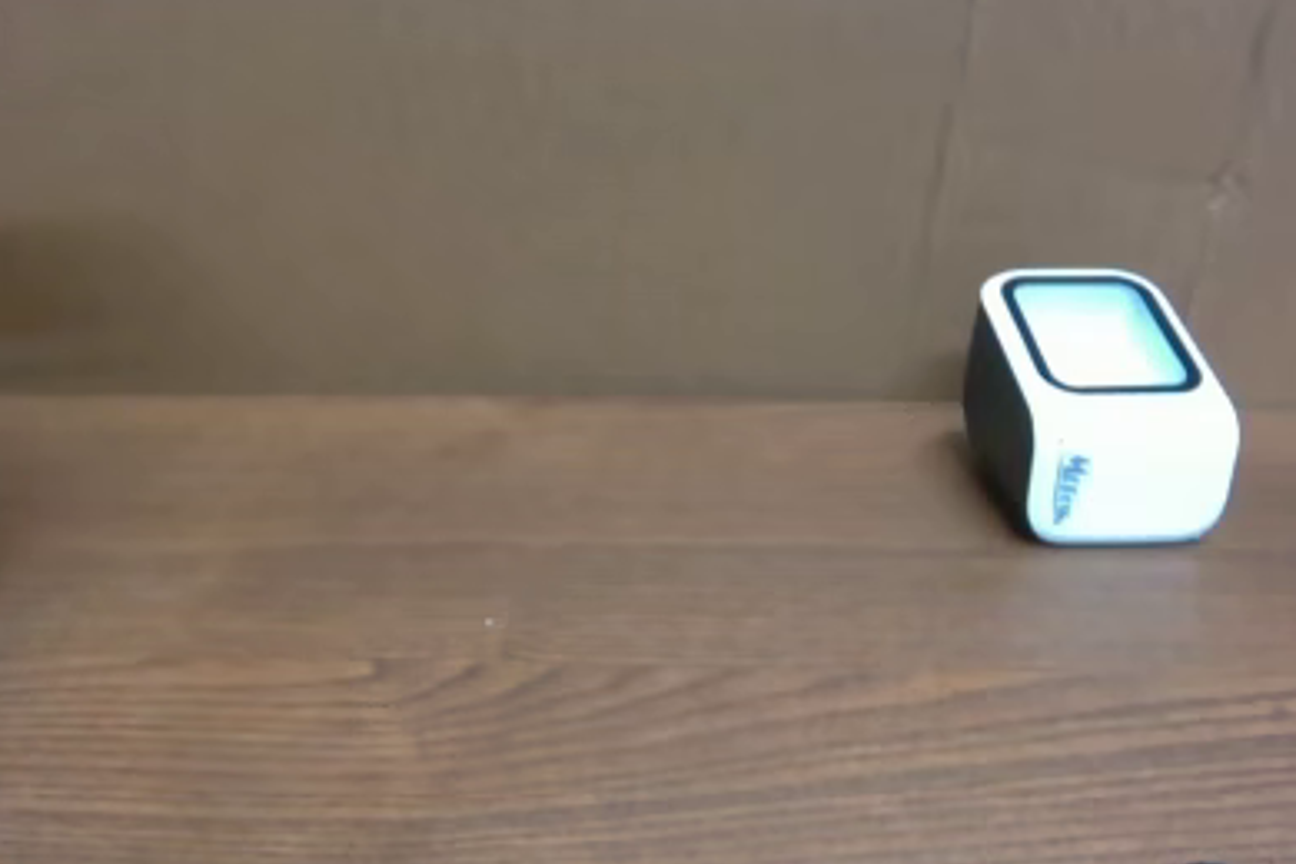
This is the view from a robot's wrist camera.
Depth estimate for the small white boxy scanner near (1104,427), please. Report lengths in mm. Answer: The camera is 451 millimetres from the small white boxy scanner near (1104,427).
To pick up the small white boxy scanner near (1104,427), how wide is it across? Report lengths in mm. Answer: roughly 114 millimetres
